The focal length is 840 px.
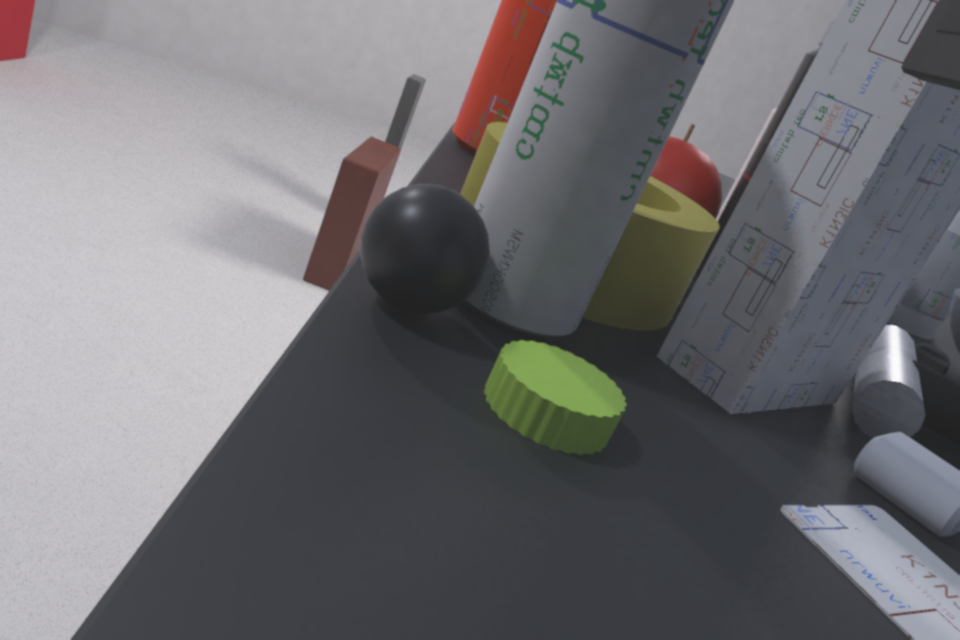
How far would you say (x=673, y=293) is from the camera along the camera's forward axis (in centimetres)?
36.1

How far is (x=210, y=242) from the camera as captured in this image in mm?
1969

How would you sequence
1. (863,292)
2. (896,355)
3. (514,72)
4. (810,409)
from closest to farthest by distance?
1. (863,292)
2. (810,409)
3. (896,355)
4. (514,72)

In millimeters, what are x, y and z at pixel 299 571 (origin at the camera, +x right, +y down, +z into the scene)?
(-34, 47, 158)

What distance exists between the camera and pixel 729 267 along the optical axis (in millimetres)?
313

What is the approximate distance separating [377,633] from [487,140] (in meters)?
0.25

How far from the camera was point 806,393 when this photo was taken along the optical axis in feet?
1.13

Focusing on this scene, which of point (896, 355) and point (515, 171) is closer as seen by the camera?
point (515, 171)

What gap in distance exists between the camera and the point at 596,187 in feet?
0.91

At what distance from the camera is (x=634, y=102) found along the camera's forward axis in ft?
0.87

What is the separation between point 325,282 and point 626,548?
1814 mm

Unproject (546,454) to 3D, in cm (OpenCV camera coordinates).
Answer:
(1.8, 3.7, 23.3)

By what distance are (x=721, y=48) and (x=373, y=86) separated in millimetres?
1761

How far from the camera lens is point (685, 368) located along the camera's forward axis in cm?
32.6

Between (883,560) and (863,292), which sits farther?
(863,292)

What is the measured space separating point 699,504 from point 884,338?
8.77 inches

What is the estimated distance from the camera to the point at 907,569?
253mm
